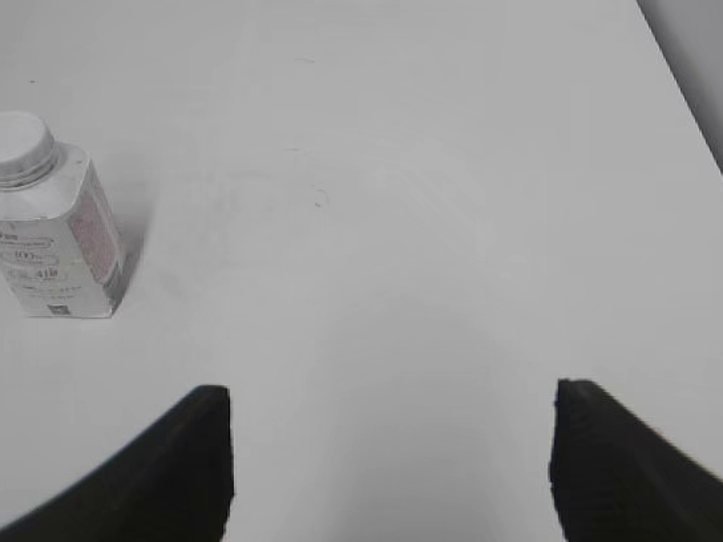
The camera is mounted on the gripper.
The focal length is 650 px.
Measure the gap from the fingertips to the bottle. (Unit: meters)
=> about 0.290 m
